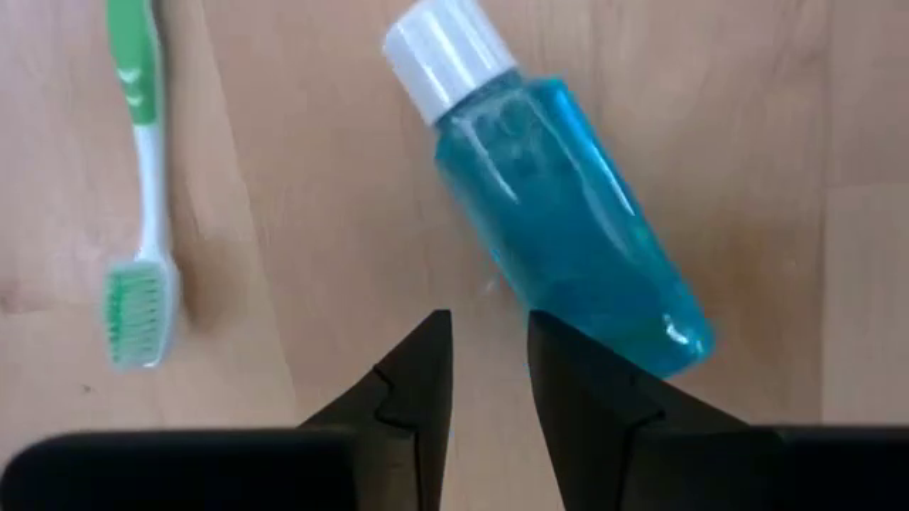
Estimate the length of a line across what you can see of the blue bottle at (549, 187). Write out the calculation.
Physical size ≈ 3.1 cm
Endpoints: (478, 231), (605, 153)
Apparent size = √((605 - 478)² + (231 - 153)²) = 149 px
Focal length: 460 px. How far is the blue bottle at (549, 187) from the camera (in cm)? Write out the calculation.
Depth = focal length × physical size / apparent size = 460 × 3.1 / 149 = 9.6 cm
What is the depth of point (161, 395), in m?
0.147
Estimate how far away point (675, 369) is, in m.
0.100
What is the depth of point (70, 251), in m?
0.140
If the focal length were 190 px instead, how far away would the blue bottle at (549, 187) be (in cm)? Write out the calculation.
Depth = focal length × physical size / apparent size = 190 × 3.1 / 149 = 4.0 cm
